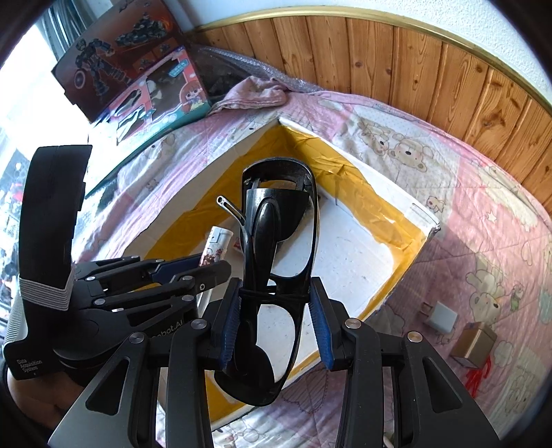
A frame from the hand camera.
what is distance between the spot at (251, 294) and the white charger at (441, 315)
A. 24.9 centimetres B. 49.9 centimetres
A. 24.9 centimetres
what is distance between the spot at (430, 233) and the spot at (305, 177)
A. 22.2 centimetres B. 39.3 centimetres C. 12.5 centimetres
C. 12.5 centimetres
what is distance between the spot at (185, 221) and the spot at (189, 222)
0.7 centimetres.
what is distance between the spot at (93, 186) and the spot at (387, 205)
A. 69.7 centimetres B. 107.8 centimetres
A. 69.7 centimetres
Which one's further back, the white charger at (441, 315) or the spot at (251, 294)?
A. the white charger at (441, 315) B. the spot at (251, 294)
A. the white charger at (441, 315)
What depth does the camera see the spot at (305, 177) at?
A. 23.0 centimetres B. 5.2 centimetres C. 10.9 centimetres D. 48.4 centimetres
C. 10.9 centimetres
